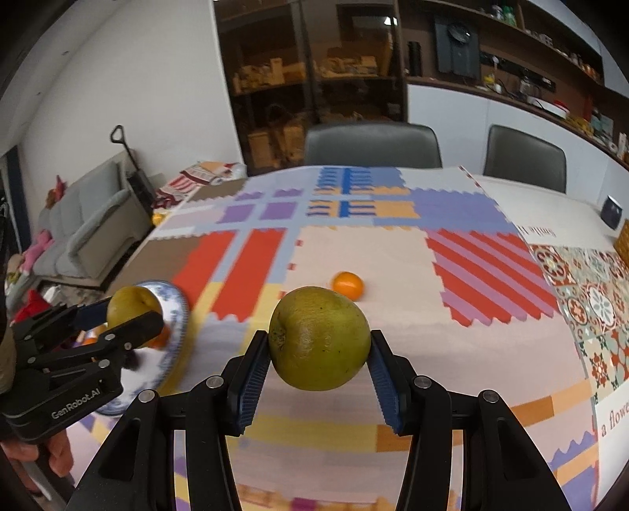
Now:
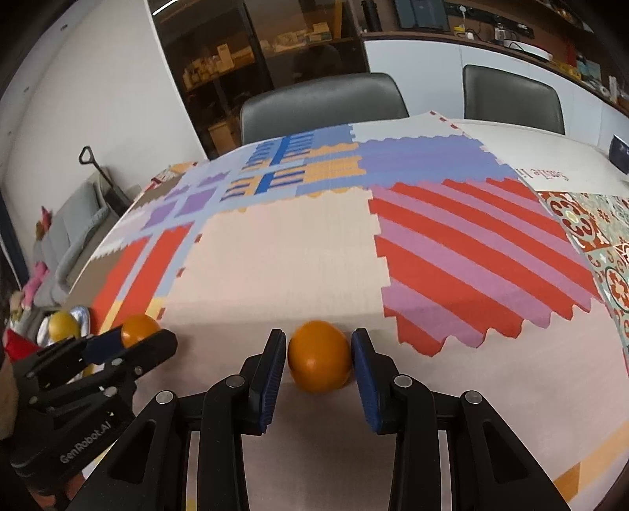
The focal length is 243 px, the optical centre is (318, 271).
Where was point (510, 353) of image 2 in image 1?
[505, 331]
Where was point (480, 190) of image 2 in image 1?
[493, 241]
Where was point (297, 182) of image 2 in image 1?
[371, 214]
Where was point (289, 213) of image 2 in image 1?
[373, 238]
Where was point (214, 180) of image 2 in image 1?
[290, 194]
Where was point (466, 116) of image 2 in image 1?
[486, 170]
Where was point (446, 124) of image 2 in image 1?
[471, 182]
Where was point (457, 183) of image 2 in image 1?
[479, 234]
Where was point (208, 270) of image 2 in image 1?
[320, 269]
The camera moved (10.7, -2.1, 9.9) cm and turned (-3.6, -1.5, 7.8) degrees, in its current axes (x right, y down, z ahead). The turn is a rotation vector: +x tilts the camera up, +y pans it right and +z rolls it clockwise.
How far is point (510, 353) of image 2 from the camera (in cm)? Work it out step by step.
Same point in image 1: (505, 331)
Lens distortion: too large to triangulate
Depth by eye ≈ 9.8 cm
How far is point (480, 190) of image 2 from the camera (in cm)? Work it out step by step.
Same point in image 1: (493, 241)
Lens distortion: too large to triangulate
Depth by eye ≈ 19.5 cm
